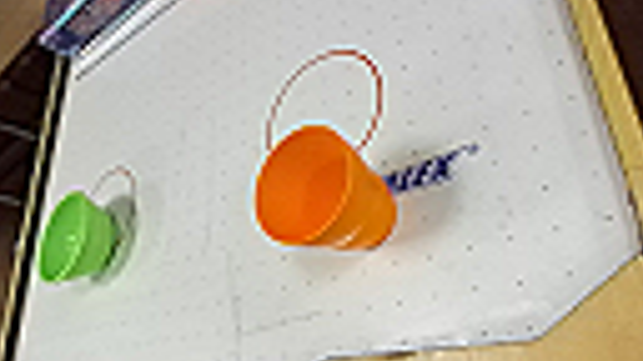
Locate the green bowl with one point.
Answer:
(77, 228)

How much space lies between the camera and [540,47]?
0.292 meters

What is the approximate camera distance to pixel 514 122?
0.938 feet

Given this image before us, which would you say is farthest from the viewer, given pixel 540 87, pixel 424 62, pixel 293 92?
pixel 293 92

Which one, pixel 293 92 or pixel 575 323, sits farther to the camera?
pixel 293 92

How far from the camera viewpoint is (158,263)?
0.496 m

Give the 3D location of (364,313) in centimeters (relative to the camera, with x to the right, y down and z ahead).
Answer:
(3.0, 9.4, 31.5)

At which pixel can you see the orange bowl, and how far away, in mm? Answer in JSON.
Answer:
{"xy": [318, 193], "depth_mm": 330}

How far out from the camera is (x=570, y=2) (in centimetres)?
28.0

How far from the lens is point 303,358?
336 mm

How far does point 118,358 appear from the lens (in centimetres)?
48.9

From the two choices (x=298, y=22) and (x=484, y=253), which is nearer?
(x=484, y=253)

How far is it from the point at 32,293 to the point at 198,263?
0.368 meters

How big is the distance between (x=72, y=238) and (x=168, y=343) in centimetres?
22.4

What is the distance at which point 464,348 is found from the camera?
0.851 feet

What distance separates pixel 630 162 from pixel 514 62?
10.6 centimetres

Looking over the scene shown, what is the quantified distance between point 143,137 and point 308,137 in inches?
14.84

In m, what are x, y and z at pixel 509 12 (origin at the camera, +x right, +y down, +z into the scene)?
(0.131, -0.117, 0.314)

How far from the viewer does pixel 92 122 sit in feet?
2.367
